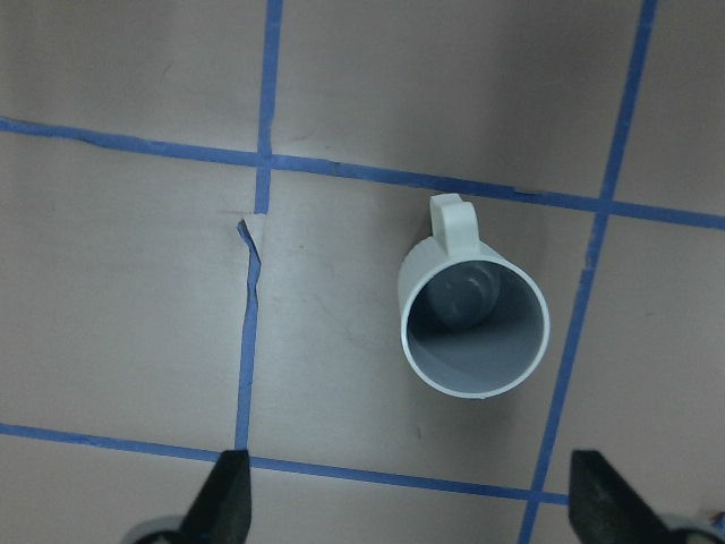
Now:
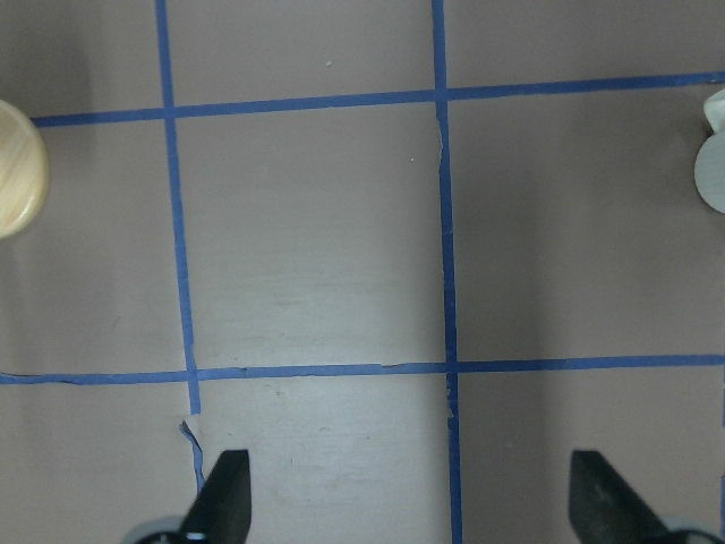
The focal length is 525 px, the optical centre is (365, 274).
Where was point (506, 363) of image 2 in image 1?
[667, 212]
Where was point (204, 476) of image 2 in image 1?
[258, 295]
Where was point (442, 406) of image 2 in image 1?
[575, 253]
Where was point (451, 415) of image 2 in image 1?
[583, 265]
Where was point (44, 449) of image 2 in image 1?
[44, 229]
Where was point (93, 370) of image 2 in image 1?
[126, 130]
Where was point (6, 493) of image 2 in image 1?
out of view
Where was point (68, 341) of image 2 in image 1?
[95, 83]
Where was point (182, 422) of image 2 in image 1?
[241, 221]
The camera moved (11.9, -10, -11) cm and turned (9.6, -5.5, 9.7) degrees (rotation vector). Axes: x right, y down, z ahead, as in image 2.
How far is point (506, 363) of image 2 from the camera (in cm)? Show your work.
In image 1: (667, 212)
Lens distortion: small
Corrected for the turn = (667, 212) rotated by (-9.6, 5.5, -9.7) degrees = (725, 242)
Parallax in x = 725 − 506 = 219 px
Pixels from centre = 725 − 365 = 360 px
Depth = (focal length × move right − pixels from centre × move ahead) / parallax = (525 × 11.9 − 360 × (-11)) / 219 = (6247.5 − (-3960)) / 219 = 10207.5 / 219 = 46.6 cm
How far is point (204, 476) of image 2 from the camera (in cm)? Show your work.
In image 1: (258, 295)
Lens distortion: small
Corrected for the turn = (258, 295) rotated by (-9.6, 5.5, -9.7) degrees = (320, 397)
Parallax in x = 320 − 204 = 116 px
Pixels from centre = 320 − 365 = -45 px
Depth = (focal length × move right − pixels from centre × move ahead) / parallax = (525 × 11.9 − (-45) × (-11)) / 116 = (6247.5 − 495) / 116 = 5752.5 / 116 = 49.6 cm
